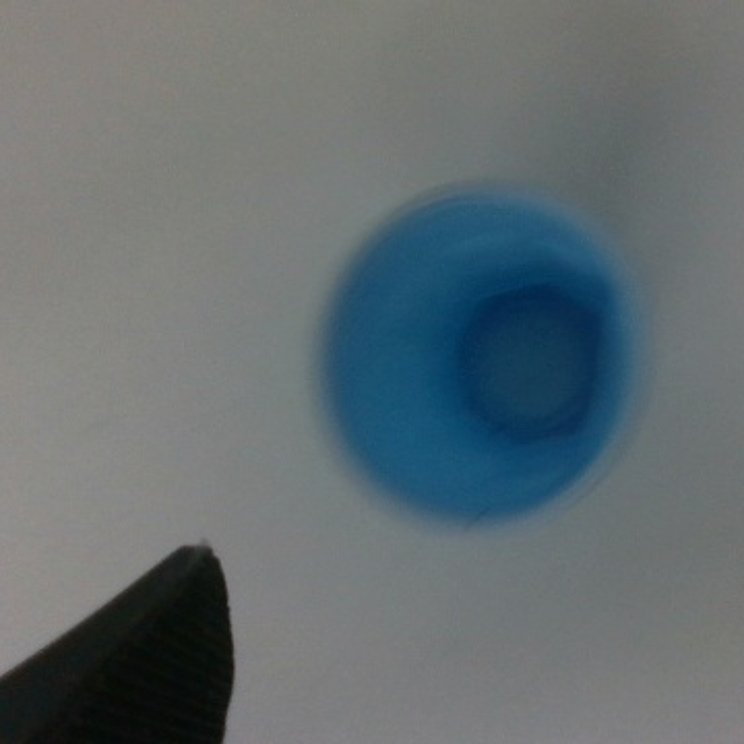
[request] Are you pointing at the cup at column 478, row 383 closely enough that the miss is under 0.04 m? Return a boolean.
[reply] True
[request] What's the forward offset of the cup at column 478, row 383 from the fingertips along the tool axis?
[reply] Approx. 0.138 m.
